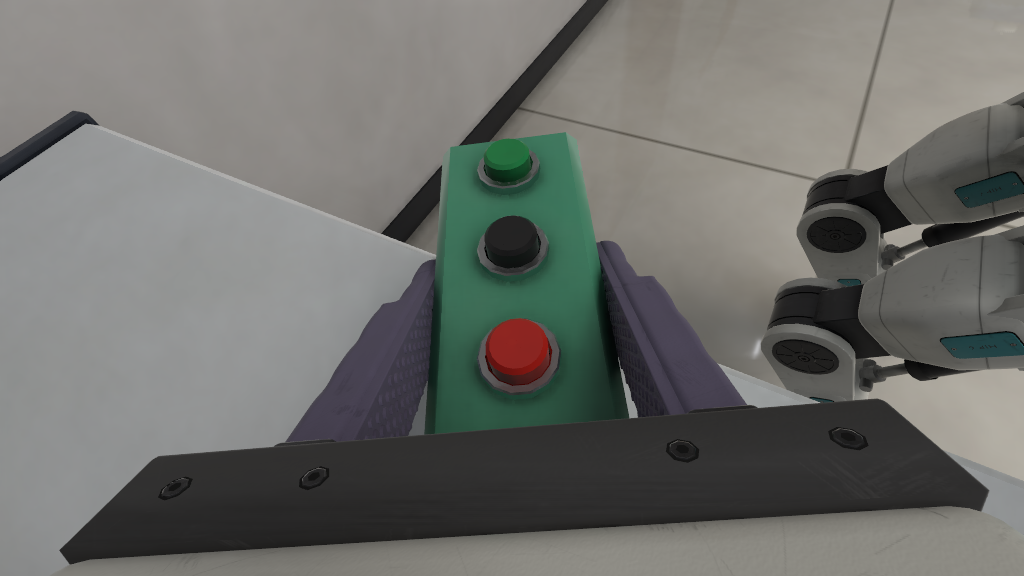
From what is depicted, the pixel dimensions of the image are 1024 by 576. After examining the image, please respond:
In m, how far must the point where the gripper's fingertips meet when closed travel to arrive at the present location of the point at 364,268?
0.177

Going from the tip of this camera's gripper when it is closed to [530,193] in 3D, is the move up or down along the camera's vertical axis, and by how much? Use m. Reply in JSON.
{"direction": "up", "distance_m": 0.035}

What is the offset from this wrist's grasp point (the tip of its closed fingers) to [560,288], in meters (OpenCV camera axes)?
(0.014, 0.006, -0.042)

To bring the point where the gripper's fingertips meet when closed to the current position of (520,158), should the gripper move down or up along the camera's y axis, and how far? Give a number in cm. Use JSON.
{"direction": "up", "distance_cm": 4.8}

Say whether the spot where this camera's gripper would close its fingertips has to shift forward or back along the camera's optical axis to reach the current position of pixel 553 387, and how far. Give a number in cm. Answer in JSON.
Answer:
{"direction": "back", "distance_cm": 6.3}

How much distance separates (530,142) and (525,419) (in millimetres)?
132

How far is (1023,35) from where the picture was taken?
163.7 centimetres

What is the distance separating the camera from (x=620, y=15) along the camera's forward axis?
2.048 metres

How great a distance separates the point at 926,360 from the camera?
56.4 cm

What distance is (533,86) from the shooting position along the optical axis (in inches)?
70.85

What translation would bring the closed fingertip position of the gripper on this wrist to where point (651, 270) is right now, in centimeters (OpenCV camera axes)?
(38.7, -4.3, 105.6)

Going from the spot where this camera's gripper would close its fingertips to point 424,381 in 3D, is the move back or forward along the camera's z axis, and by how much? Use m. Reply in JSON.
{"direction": "back", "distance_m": 0.056}

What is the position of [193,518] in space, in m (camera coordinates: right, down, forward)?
(-0.048, 0.035, 0.069)

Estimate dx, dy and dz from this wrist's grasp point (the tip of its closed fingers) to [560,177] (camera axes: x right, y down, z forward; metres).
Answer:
(0.017, -0.043, -0.010)

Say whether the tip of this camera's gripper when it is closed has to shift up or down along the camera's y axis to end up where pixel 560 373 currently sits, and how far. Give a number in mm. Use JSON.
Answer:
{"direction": "down", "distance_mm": 34}

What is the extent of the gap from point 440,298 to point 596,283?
0.059 meters

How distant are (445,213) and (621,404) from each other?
0.354 feet

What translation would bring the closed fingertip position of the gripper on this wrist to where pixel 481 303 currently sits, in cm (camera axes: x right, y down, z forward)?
(-1.5, 1.2, -4.2)

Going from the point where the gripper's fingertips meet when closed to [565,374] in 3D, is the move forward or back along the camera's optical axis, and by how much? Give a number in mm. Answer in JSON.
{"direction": "back", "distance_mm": 61}

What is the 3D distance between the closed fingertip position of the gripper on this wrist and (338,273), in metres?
0.191
